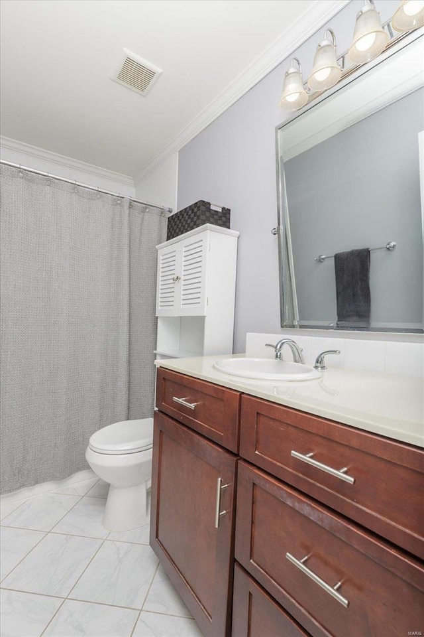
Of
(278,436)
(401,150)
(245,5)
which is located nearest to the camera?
(278,436)

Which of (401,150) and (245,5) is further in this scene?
(245,5)

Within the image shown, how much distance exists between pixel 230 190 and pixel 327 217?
74cm

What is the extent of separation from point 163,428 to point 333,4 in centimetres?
181

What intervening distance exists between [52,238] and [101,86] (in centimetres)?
92

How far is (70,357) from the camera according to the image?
6.16 feet

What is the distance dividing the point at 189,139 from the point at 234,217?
84cm

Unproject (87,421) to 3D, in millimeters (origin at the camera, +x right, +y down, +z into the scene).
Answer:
(-788, 650, 1938)

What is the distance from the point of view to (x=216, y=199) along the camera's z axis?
1.89m

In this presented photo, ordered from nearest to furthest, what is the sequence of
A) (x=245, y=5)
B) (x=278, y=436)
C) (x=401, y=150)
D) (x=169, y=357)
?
(x=278, y=436) → (x=401, y=150) → (x=245, y=5) → (x=169, y=357)

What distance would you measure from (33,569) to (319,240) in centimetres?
177

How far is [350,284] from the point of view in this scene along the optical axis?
1.14 m

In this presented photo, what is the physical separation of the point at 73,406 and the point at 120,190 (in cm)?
199

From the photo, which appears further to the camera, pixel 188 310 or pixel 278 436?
pixel 188 310

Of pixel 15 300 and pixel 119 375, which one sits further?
pixel 119 375

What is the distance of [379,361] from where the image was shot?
3.45ft

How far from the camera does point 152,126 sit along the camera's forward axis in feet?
6.93

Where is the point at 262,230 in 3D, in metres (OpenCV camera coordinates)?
(0.26, -0.45, 1.55)

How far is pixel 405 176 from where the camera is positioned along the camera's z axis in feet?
3.29

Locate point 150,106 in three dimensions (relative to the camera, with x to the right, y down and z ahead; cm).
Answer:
(-38, -133, 192)

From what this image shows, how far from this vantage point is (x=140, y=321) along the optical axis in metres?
2.16

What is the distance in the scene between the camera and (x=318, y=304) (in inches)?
49.6

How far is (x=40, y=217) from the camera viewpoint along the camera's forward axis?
5.89ft
